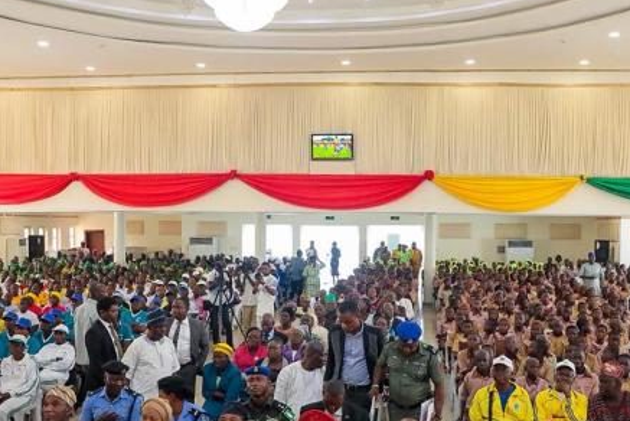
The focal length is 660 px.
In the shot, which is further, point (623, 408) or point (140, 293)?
point (140, 293)

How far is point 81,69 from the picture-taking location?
45.3 ft

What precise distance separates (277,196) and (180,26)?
3812mm

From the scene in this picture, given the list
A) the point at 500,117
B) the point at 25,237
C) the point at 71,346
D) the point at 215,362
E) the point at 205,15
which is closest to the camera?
the point at 215,362

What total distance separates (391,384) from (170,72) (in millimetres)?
10309

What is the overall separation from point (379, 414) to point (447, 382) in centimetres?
203

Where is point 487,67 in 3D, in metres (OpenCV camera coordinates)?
(3.41, -2.82, 12.88)

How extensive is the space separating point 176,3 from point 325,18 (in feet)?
7.75

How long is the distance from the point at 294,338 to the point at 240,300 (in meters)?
4.80

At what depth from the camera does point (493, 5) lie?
33.0 ft

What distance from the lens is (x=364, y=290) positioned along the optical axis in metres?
11.4

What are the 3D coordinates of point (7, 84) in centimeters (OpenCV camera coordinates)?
(-642, -263, 1453)

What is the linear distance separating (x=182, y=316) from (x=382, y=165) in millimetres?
7309

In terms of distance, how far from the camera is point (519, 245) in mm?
21636

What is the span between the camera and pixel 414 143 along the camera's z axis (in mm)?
13191

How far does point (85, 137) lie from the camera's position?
14184mm

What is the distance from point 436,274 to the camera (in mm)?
16940

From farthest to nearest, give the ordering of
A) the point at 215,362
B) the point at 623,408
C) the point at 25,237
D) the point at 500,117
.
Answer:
1. the point at 25,237
2. the point at 500,117
3. the point at 215,362
4. the point at 623,408

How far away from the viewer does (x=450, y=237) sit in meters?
22.2

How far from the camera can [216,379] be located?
5698 mm

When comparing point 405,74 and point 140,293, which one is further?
point 405,74

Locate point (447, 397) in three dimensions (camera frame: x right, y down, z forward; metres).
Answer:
(1.76, 2.48, 8.50)

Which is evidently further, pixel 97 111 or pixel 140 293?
pixel 97 111
